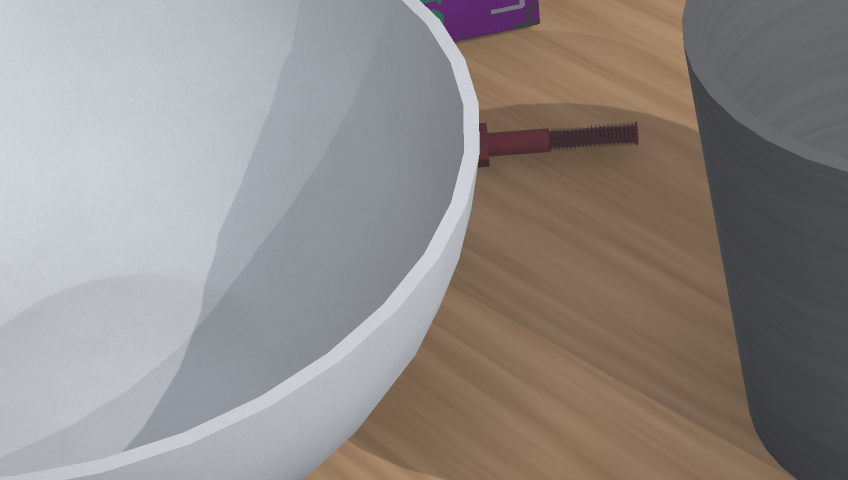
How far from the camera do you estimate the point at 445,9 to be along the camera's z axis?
0.498 meters

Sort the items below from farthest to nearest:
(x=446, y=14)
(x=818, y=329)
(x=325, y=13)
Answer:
(x=446, y=14) > (x=325, y=13) > (x=818, y=329)

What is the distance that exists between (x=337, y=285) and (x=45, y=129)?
0.275 feet

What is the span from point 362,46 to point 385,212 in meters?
0.037

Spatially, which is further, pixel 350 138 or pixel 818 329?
pixel 350 138

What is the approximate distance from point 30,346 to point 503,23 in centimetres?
15.2

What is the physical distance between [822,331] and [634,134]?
0.128 m

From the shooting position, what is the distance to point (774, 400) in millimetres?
377

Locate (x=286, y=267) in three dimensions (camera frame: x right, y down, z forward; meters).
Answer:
(-0.031, 0.006, 0.440)

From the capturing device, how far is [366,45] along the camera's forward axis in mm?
425

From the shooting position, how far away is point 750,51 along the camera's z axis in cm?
37.3

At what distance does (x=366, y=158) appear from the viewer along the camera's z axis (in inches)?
16.91

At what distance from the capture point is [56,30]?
45.2 centimetres

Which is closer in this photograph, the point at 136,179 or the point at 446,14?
the point at 136,179

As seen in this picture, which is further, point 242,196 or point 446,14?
point 446,14

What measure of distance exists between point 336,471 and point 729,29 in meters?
0.122

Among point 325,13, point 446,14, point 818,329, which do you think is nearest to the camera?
point 818,329

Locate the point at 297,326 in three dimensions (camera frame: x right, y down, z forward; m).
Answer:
(-0.028, 0.019, 0.428)

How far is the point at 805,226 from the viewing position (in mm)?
328

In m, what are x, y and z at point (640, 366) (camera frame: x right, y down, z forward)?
(0.046, 0.027, 0.418)

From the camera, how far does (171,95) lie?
1.494 feet

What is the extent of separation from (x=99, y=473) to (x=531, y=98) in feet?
0.665

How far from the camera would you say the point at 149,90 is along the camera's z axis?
1.497 feet
